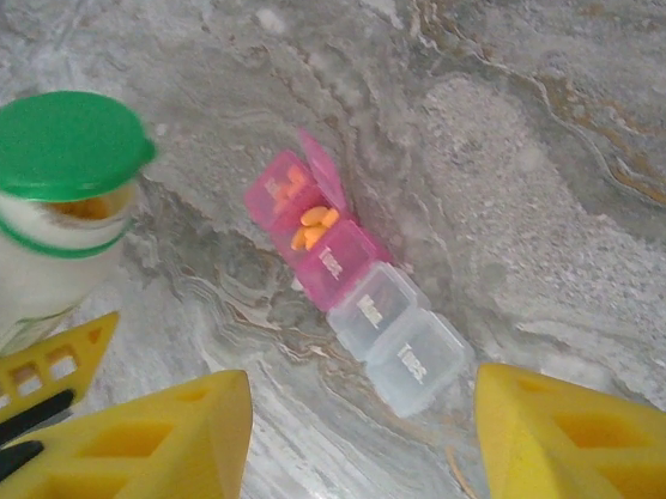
### In a horizontally flipped copy of this photo, which side would the white bottle at 61,157 be on compared with the orange pill at 333,214, right or left?
(A) left
(B) right
B

### If this were one lens of a stereo pair, which would show the smaller disparity between left and right images: the orange pill at 333,214 or the white bottle at 61,157?
(A) the orange pill
(B) the white bottle
A

### Which way should the wrist shift in the image, left or right, to go from hovering above the orange pill at 333,214 to hovering above the white bottle at 61,157?
(A) right
(B) left
B

### Using a heat-style depth colormap where near is light and far is dark, would the orange pill at 333,214 or the white bottle at 61,157 be the darker patch? Pick the white bottle at 61,157 or the orange pill at 333,214.
(A) the white bottle
(B) the orange pill
B

